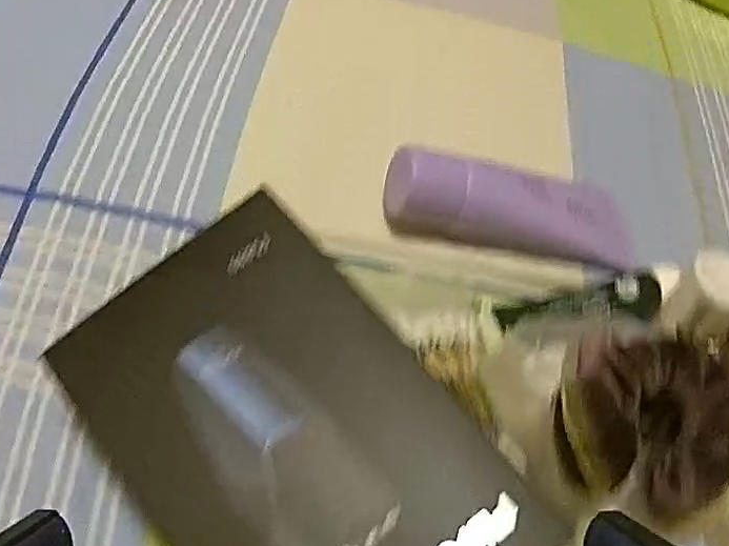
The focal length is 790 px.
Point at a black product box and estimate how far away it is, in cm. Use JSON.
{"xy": [341, 510], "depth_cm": 17.9}
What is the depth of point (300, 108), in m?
0.325
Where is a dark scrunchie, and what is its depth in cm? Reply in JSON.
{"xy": [662, 405], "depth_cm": 20.6}
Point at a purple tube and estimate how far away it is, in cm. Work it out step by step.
Location: (451, 197)
Opposite edges: (505, 248), (519, 170)
Size in pixels = √((519 - 505)² + (248 - 170)²) = 79 px
Actual size ≈ 3.1 cm
Distance = focal length · actual size / size in pixels = 790 · 3.1 / 79 = 31.0 cm
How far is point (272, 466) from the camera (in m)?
0.184
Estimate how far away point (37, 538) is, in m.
0.123
